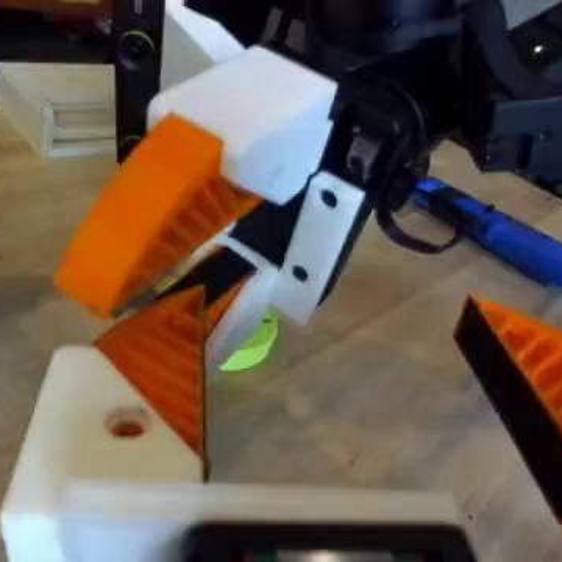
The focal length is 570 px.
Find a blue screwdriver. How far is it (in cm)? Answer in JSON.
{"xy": [537, 255], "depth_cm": 62.3}
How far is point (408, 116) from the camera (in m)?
0.21
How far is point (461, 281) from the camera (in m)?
0.59
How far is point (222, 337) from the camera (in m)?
0.24
